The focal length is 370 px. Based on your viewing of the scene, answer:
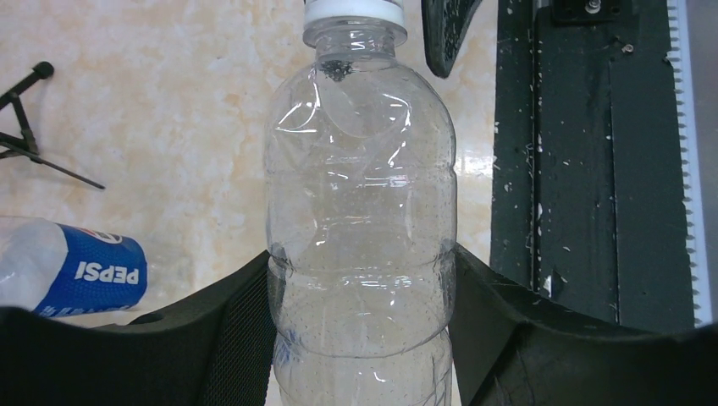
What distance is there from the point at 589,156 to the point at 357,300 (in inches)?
12.38

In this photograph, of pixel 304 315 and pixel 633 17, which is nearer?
pixel 304 315

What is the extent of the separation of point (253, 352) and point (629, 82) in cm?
38.9

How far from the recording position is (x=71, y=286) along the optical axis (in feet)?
0.78

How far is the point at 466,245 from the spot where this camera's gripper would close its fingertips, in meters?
0.20

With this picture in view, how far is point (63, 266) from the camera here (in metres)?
0.23

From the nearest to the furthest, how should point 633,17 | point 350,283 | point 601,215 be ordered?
point 350,283 < point 601,215 < point 633,17

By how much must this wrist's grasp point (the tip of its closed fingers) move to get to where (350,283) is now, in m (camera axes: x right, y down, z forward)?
(-0.004, 0.002, -0.052)

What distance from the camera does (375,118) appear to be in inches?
3.75

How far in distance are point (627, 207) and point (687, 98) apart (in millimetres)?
116

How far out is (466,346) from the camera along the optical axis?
0.11 m

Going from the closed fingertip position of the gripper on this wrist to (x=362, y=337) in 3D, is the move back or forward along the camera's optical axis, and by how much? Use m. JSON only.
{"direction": "back", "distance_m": 0.051}

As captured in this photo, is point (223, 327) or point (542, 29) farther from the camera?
point (542, 29)

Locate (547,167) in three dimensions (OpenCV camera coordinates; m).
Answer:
(0.166, -0.032, 0.331)

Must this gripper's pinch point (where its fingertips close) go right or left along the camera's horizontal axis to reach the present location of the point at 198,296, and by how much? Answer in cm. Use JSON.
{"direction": "left", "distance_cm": 4.1}

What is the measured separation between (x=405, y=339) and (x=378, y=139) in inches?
2.17

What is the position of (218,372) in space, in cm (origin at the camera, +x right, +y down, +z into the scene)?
(-3.0, 3.4, 7.4)

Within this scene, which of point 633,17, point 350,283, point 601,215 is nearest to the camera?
point 350,283

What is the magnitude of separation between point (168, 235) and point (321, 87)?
34.5 centimetres

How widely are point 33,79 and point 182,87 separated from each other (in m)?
0.18

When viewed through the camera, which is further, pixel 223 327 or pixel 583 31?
pixel 583 31

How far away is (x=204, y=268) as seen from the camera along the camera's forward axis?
364mm

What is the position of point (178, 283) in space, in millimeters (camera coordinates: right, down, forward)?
(-187, 81, 364)

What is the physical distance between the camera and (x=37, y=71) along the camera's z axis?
1.411ft

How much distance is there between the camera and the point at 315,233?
9.7cm

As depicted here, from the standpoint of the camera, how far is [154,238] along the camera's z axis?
1.243 ft

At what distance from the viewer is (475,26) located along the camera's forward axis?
1.231 ft
